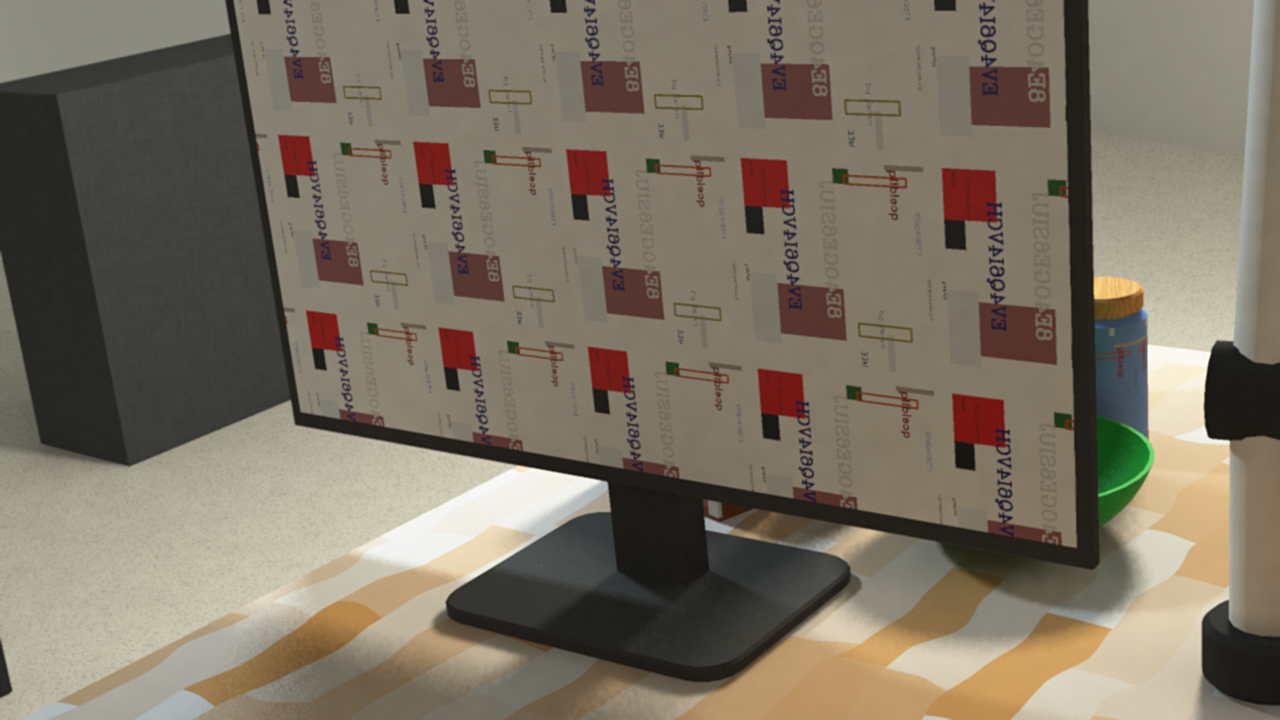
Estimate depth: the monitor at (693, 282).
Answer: 105.4 centimetres.
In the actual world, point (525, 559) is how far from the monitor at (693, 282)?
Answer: ~25.6 centimetres
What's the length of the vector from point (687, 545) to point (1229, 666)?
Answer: Best guess: 33.6 centimetres.
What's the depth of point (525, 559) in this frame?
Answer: The depth is 120.6 centimetres.
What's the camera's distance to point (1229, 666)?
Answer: The depth is 96.1 centimetres.
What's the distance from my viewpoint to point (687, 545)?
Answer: It's about 113.9 centimetres away.
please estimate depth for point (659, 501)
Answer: Approximately 113.6 centimetres.
